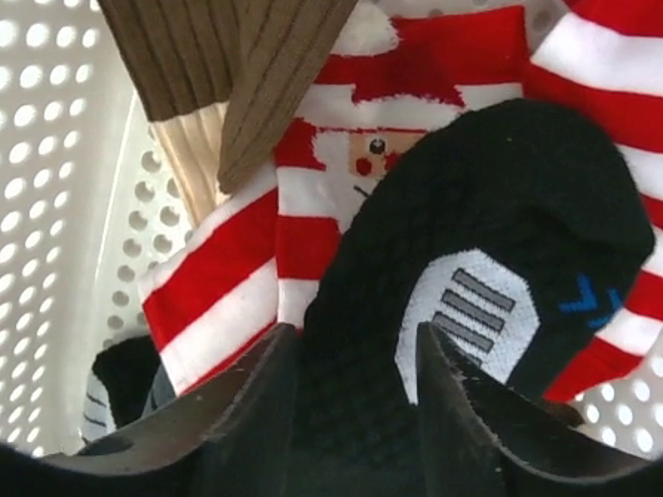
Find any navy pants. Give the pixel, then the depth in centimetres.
not visible
what is distance between the spot at pixel (x=365, y=463) and the spot at pixel (x=18, y=416)
In centimetres, please.
14.3 cm
Any idea how far the spot at pixel (x=341, y=9) is from the spot at pixel (x=45, y=287)? In centimetres, please.
15.0 cm
Okay, the black sock at (x=518, y=180) versus the spot at pixel (x=304, y=33): which one's closer to the camera?
the spot at pixel (x=304, y=33)
